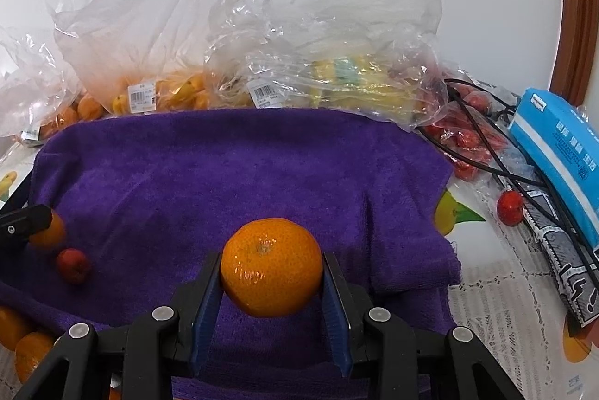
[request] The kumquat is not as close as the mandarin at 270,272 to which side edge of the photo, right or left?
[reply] Right
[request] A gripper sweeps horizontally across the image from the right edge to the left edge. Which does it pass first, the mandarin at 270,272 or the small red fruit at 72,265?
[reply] The mandarin
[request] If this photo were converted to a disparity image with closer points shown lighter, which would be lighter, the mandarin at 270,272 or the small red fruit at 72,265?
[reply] The mandarin
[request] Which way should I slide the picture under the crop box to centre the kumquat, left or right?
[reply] Right
